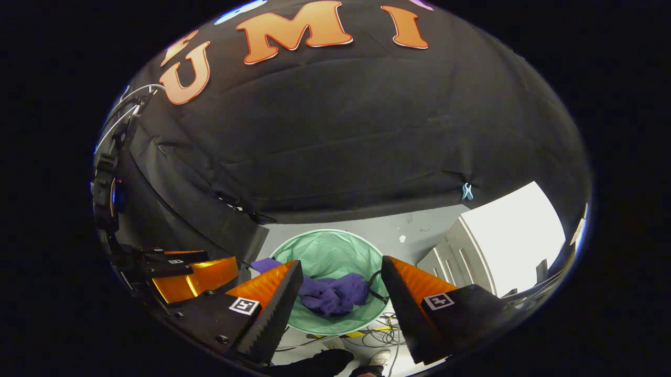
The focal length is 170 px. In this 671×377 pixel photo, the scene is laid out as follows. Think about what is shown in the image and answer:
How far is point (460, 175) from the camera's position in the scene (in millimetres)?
876

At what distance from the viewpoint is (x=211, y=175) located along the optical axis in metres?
0.723

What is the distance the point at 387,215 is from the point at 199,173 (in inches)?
49.97

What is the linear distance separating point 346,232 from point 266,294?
19.16 inches

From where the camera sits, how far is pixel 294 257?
0.562 metres

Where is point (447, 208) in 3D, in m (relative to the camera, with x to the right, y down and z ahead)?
(0.846, 0.135, 1.087)

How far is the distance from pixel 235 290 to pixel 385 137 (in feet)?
2.367

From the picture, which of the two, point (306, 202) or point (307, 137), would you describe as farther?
point (306, 202)

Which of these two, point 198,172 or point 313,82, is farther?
point 198,172

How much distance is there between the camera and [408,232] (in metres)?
1.074

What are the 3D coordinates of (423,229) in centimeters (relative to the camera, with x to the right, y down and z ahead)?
(60.8, 29.2, 105.1)

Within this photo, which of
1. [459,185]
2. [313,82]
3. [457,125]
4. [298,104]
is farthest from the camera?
[459,185]

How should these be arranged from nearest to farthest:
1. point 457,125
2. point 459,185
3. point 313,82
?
point 313,82 < point 457,125 < point 459,185

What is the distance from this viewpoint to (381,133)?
636 mm

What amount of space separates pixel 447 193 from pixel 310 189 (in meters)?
0.942

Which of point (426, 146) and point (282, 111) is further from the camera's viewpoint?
point (426, 146)

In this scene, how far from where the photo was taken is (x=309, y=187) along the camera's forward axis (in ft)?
2.853

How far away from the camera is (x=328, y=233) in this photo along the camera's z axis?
575 mm

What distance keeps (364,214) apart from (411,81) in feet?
3.188

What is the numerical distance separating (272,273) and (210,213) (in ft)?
3.067

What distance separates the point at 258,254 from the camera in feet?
3.474

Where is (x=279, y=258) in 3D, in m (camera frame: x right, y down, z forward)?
(-0.192, 0.248, 0.491)

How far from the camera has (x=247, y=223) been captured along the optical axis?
1018 millimetres
